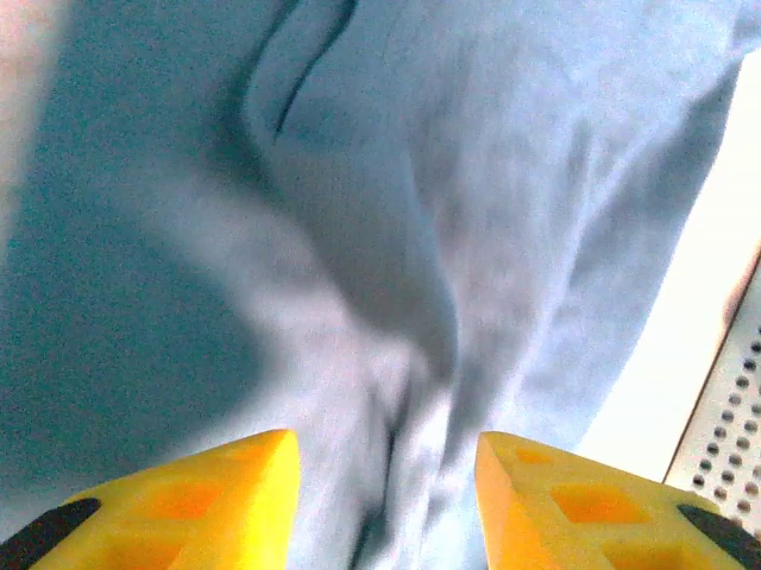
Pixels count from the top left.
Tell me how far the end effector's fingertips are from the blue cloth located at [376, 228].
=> Around 52 millimeters to the blue cloth located at [376, 228].
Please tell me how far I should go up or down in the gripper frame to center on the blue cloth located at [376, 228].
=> The gripper's vertical error to the blue cloth located at [376, 228], expressed in its own frame, is 33 millimeters up.
